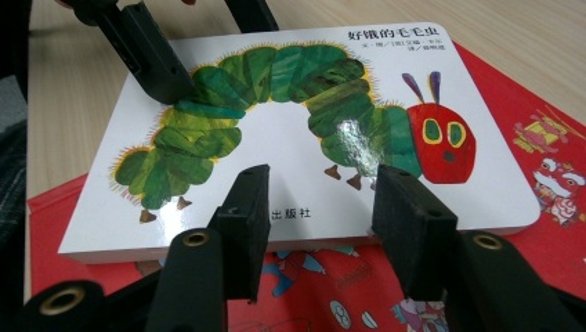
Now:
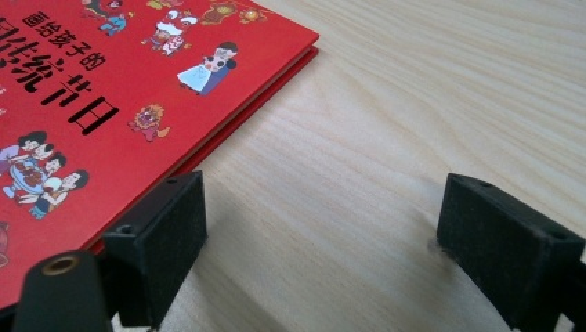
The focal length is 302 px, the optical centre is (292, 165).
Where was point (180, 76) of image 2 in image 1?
out of view
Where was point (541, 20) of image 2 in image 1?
out of view
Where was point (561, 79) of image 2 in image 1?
out of view
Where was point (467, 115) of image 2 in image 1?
out of view
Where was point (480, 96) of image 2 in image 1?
out of view
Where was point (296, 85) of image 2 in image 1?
out of view
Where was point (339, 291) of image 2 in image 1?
out of view
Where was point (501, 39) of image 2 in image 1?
out of view
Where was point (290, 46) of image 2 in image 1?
out of view
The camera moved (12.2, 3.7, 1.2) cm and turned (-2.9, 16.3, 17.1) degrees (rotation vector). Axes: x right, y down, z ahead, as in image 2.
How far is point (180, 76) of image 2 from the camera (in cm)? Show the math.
Same point in image 1: out of view, so can't triangulate
Depth by eye ~ 12.2 cm
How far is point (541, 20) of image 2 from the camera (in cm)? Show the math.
Same point in image 1: out of view, so can't triangulate
Depth by eye ~ 15.7 cm
